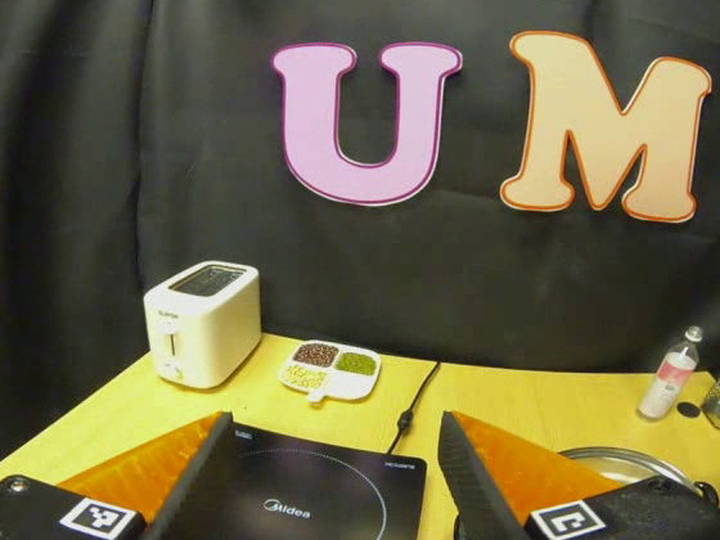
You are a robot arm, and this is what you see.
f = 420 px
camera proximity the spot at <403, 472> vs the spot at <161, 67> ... The spot at <403, 472>
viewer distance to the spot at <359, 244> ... 68.7 cm
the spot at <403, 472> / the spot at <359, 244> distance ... 41.5 cm
